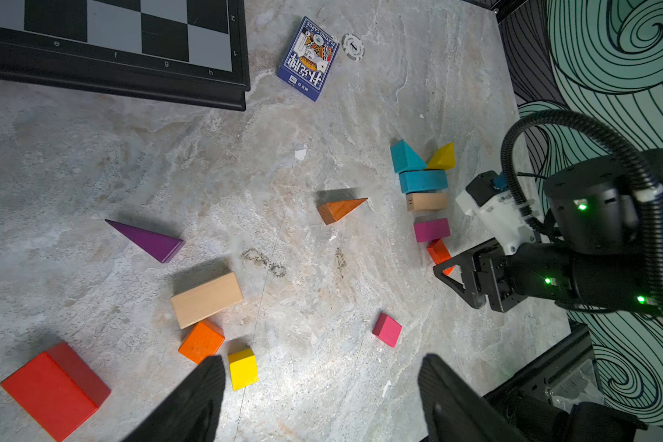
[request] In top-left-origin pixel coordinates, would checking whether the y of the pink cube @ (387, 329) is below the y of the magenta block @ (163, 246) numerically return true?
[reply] No
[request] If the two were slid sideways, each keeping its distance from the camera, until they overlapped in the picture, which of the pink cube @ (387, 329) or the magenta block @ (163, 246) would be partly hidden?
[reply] The pink cube
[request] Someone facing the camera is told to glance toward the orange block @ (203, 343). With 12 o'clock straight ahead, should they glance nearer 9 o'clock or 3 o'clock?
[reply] 3 o'clock
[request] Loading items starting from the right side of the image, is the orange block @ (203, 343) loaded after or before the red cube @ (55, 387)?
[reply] Before
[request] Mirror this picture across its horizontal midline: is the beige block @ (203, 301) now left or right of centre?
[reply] Left
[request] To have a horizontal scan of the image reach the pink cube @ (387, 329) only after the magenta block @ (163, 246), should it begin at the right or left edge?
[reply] Left
